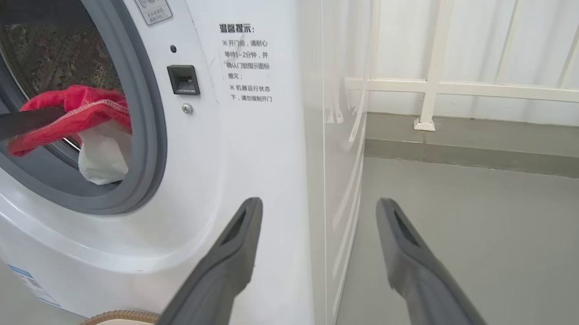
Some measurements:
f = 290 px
Does the white railing at <439, 86> appear closer to the camera than the point at <217, 82> in this picture? -> No.
Assess if the point at <484, 92> is at a larger distance from the camera than the point at <78, 58>. -> Yes.
How far is the point at <128, 129> from me, looking through this camera? Round it. -> About 32 centimetres.
The point at <554, 168> or the point at <182, 61>: which one is nearer the camera? -> The point at <182, 61>.
From this vantage point, how far off is the point at <195, 60>? Round it. -> About 22 centimetres.
Distance from the white railing at <439, 86> to the point at <78, 58>? Round it. -> About 106 centimetres.
